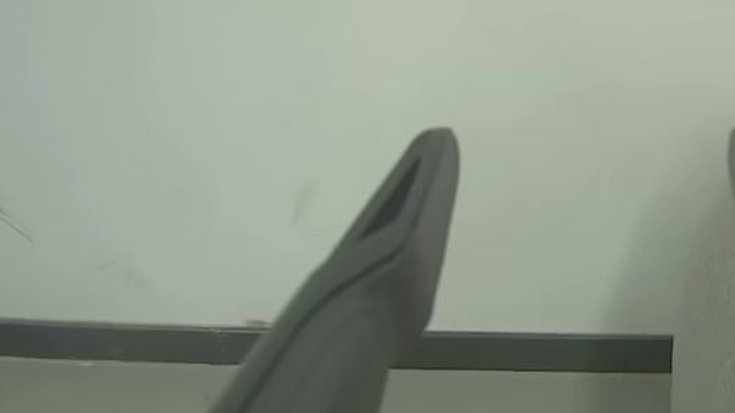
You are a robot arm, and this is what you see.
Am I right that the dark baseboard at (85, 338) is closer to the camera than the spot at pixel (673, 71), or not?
no

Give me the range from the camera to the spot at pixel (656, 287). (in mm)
Depth: 527 mm.

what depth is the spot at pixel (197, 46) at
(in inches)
The depth is 19.2 in.

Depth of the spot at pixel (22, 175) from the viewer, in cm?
I'd estimate 60.5 cm.

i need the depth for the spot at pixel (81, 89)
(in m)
0.536 m, roughly.

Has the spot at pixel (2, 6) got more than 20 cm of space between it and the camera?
yes

